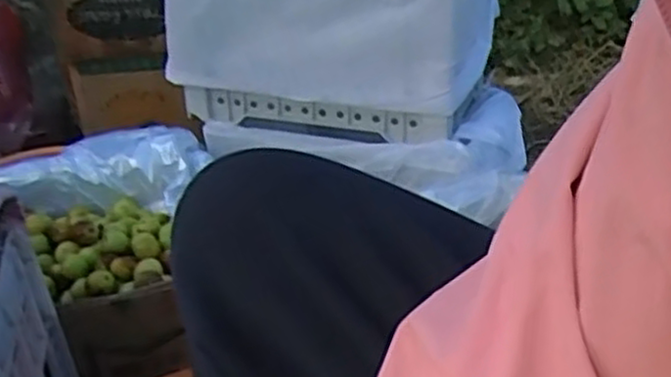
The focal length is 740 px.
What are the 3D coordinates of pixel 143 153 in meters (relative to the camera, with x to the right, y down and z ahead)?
(-0.283, -0.050, 1.147)

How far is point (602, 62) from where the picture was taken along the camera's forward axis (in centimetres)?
193.0

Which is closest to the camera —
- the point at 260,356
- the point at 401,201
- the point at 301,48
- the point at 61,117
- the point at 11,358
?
the point at 260,356

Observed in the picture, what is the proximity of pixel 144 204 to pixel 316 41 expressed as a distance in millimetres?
365

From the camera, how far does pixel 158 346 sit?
2.945ft

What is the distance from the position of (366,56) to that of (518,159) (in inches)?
11.00

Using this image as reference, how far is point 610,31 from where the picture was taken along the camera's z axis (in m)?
2.075

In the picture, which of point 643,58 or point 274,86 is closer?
point 643,58

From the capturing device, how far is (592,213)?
0.886 ft

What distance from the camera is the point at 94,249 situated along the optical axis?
98.3 centimetres

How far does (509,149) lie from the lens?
1123 mm

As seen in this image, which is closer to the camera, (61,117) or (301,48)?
(301,48)

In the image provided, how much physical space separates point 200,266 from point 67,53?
1.222 metres

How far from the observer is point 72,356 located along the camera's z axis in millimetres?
882

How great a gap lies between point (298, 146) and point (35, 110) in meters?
0.748

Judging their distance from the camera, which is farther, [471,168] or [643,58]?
[471,168]

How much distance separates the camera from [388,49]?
1.042 meters

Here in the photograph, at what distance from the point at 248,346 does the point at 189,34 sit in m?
0.761

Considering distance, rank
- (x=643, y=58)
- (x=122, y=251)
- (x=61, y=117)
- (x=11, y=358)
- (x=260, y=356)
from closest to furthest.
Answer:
(x=643, y=58) → (x=260, y=356) → (x=11, y=358) → (x=122, y=251) → (x=61, y=117)

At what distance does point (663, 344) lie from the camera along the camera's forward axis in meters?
0.265

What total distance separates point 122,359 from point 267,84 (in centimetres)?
46.0

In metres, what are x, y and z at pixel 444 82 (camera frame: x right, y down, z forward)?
(0.155, -0.149, 1.045)

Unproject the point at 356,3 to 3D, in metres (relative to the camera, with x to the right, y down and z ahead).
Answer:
(0.030, -0.249, 1.019)
